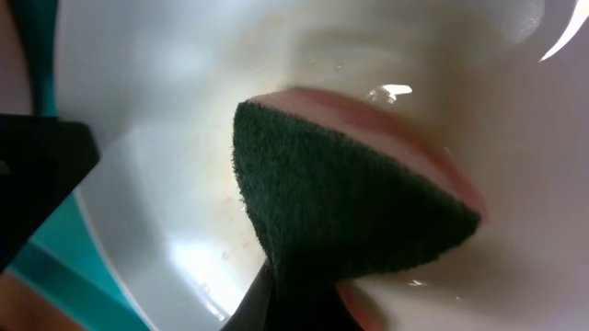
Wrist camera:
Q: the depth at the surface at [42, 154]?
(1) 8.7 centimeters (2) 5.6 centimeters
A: 1
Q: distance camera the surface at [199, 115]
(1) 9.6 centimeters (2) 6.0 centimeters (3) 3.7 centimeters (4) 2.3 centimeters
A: 1
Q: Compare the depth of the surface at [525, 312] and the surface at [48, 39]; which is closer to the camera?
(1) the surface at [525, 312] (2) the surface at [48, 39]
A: 1
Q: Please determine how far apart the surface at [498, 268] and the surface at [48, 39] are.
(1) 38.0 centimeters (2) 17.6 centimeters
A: 2
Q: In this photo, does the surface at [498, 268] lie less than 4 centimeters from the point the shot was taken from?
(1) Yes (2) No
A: 2
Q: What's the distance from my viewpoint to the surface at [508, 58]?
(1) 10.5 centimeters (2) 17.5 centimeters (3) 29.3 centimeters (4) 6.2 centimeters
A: 4
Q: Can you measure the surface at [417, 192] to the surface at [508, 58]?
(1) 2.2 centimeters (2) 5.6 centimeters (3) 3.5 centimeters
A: 3
